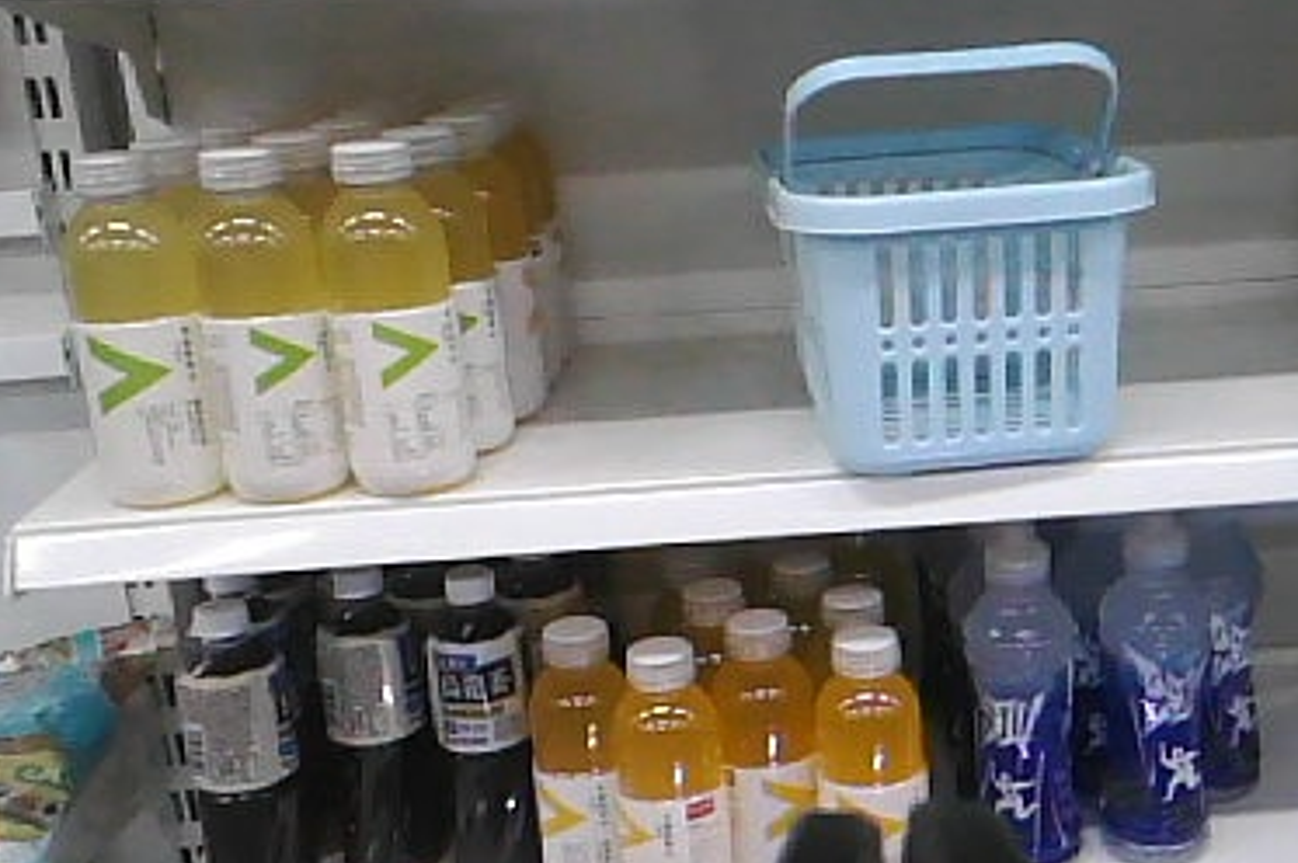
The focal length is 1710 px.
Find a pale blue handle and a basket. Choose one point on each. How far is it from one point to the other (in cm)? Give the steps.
Pale blue handle: at (1052, 53), depth ≈ 86.7 cm
Basket: at (958, 255), depth ≈ 86.7 cm
Difference across the image ≈ 11.2 cm
Depth difference = 86.7 - 86.7 = 0.0 cm
Total distance = sqrt(difference across the image^2 + depth difference^2) = sqrt(11.2^2 + 0.0^2) = 11.2 cm
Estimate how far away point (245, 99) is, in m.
1.178
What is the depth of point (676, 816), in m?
0.995
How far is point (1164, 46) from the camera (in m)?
1.217
